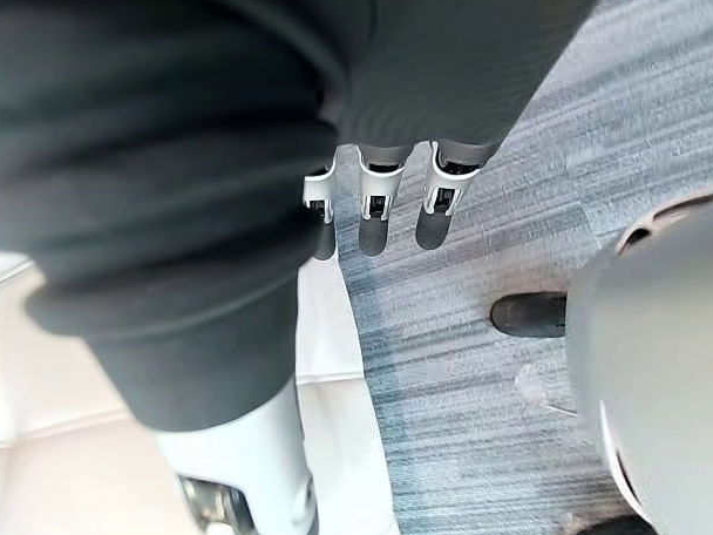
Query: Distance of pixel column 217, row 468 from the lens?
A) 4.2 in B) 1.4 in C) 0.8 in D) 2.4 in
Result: D)
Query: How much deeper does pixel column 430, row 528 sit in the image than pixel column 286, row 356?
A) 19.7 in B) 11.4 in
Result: A)
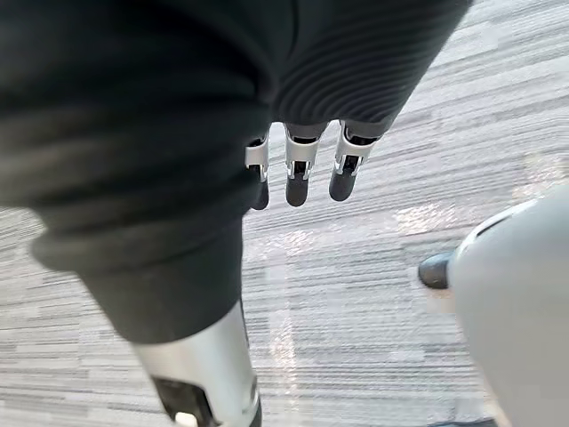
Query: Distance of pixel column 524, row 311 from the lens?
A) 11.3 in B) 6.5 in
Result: B)
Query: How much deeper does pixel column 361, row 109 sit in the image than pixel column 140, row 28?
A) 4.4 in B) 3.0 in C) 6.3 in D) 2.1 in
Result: D)
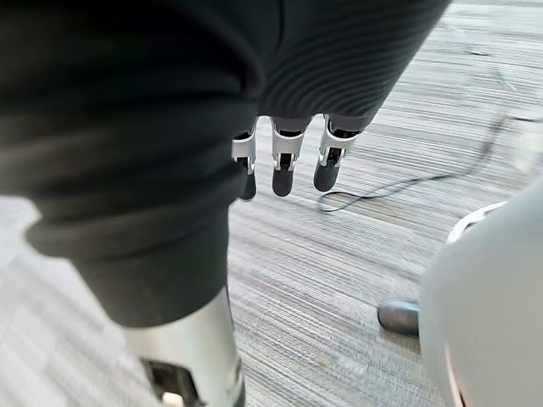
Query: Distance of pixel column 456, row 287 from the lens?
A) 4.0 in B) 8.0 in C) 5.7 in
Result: C)
